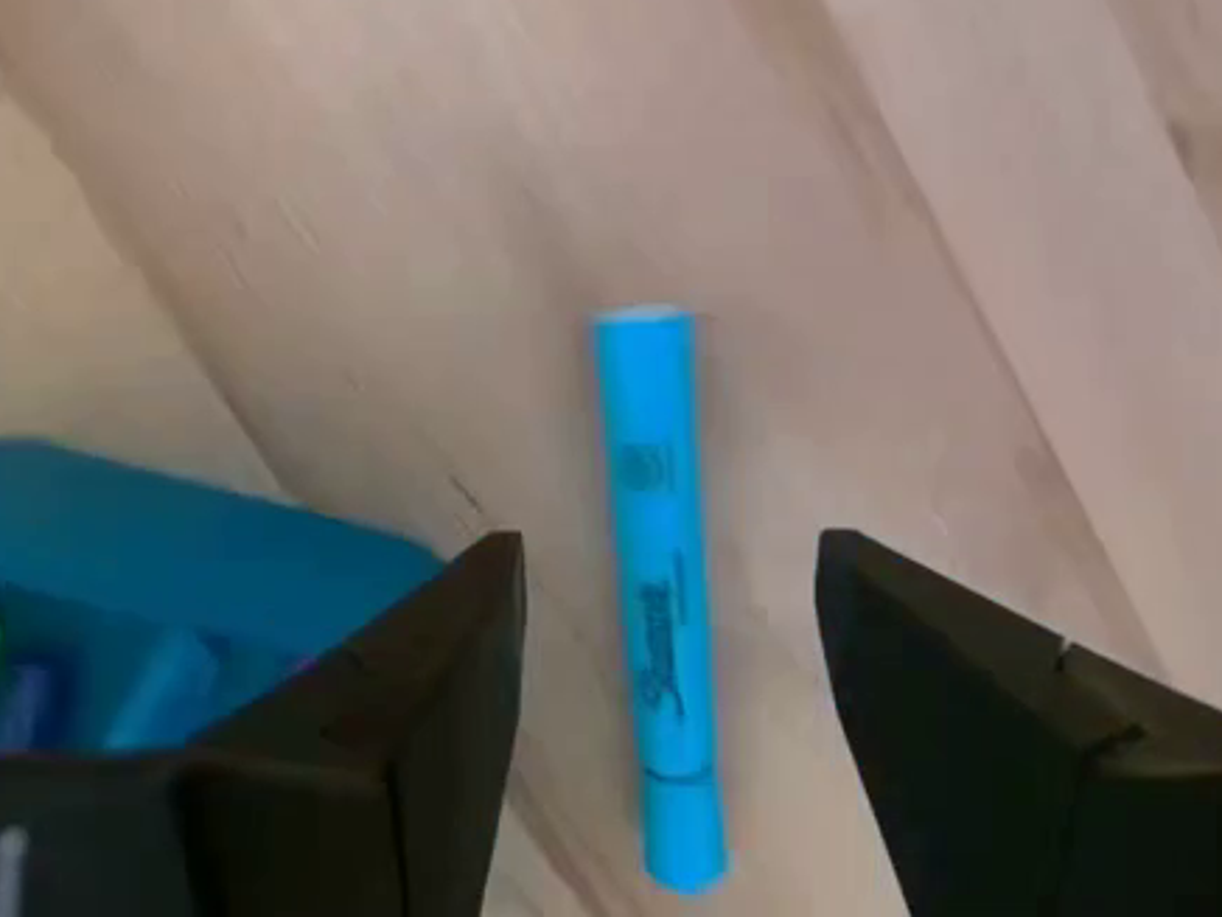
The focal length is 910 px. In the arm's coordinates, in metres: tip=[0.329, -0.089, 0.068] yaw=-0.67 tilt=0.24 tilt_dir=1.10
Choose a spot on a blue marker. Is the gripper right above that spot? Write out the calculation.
Blue marker: pixel (640, 332)
Where the gripper would land: (667, 488)
Error right in the image ≈ -0.005 m
Error up in the image ≈ 0.028 m
Image right, in the arm's axes = (cos(yaw), sin(yaw)) = (cos(-0.67), sin(-0.67)) = (0.784, -0.621)
Image up, in the arm's axes = (-sin(yaw), cos(yaw)) = (0.621, 0.784)
Move = error right × image right + error up × image up = -0.005 × (0.784, -0.621) + 0.028 × (0.621, 0.784) = (0.013, 0.025) m
New position = tip + move = (0.329, -0.089) + (0.013, 0.025) = (0.342, -0.064) m
Length of the move = √(0.013² + 0.025²) = 0.028 m
Lined up (within 0.02 m)? 0.028 ≥ 0.02, so no
